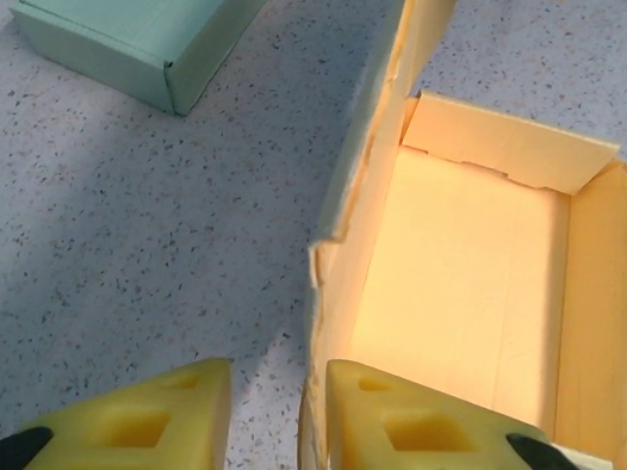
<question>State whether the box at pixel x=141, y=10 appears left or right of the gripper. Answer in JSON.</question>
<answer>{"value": "left"}</answer>
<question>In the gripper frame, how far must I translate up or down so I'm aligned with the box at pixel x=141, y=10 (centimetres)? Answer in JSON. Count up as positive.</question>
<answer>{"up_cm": 5.7}</answer>
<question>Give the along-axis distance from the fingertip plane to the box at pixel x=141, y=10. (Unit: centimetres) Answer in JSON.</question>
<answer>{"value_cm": 20.9}</answer>
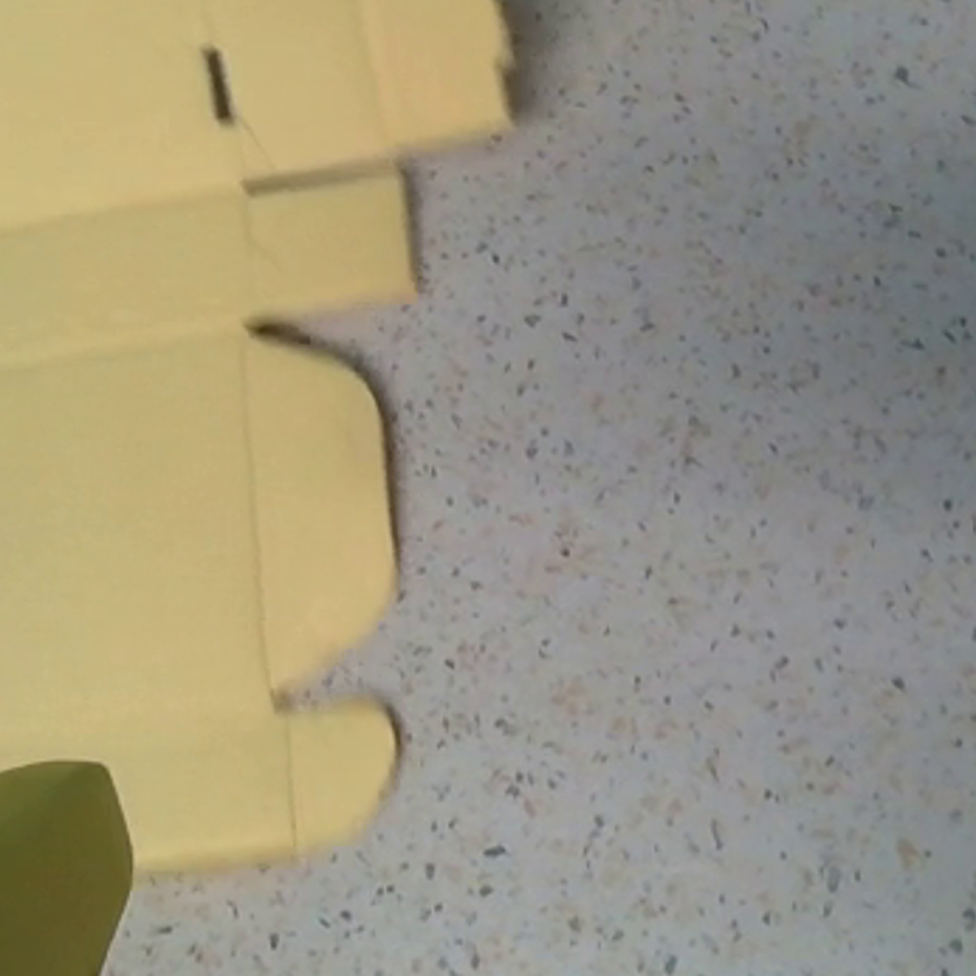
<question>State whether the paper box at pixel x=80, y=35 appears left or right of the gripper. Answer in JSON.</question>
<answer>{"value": "left"}</answer>
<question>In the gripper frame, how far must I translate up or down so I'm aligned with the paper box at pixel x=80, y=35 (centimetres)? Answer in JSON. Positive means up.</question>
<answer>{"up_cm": 3.1}</answer>
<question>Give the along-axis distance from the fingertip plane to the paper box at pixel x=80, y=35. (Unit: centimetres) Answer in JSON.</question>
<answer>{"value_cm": 24.5}</answer>
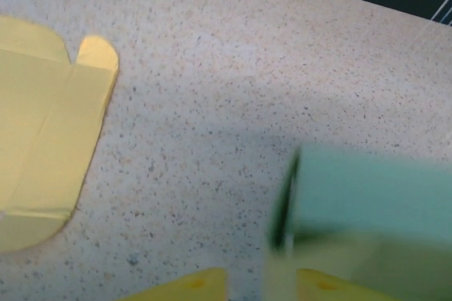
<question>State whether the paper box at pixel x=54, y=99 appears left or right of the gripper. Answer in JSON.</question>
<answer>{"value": "left"}</answer>
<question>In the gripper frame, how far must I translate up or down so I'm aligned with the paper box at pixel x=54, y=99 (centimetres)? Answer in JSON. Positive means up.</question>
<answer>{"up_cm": 1.0}</answer>
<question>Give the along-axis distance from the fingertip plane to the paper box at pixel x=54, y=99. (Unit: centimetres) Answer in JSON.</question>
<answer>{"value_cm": 18.0}</answer>
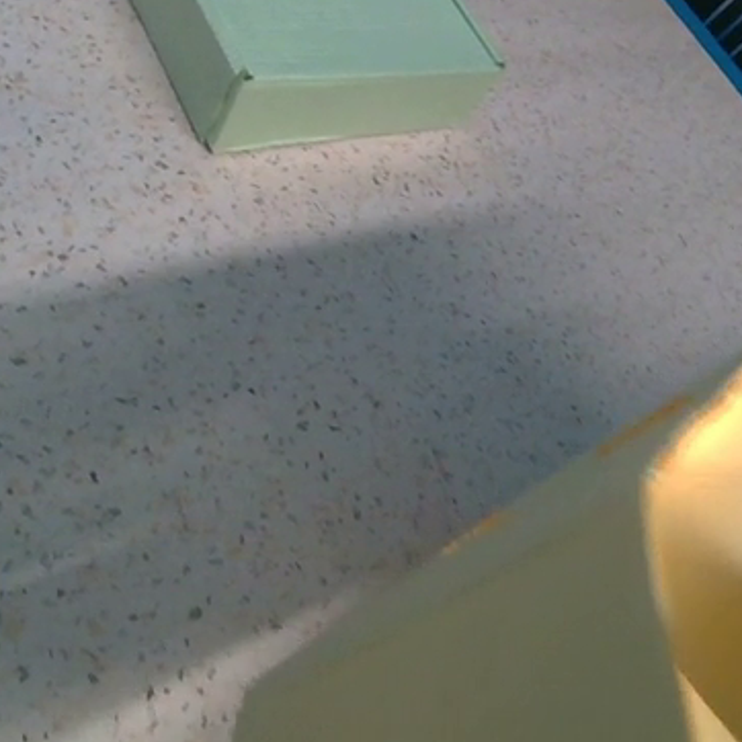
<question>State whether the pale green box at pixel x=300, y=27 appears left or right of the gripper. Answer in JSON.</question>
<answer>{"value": "left"}</answer>
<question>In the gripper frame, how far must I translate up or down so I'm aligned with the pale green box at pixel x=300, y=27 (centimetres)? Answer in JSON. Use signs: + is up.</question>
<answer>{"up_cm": 1.1}</answer>
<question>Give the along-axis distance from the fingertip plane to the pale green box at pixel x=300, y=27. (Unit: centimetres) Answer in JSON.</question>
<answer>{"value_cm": 26.5}</answer>
